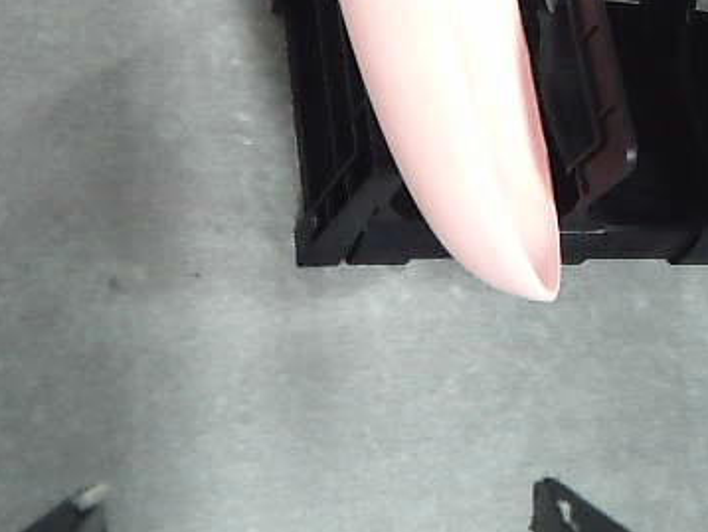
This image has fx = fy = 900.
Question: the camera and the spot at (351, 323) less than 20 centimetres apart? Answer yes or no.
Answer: no

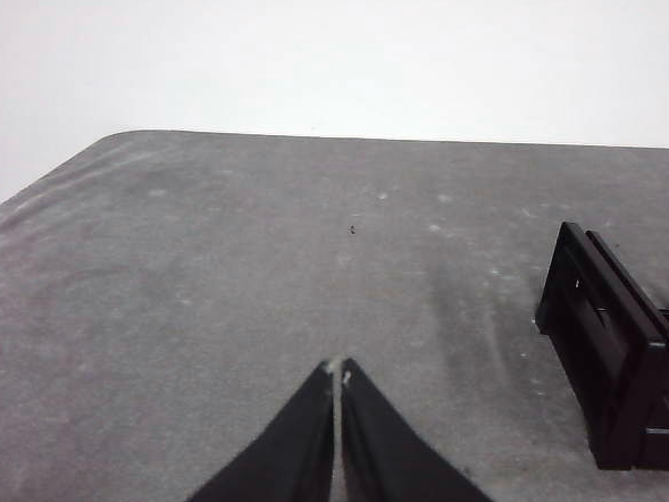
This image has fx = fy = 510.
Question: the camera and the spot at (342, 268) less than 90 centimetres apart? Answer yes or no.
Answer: yes

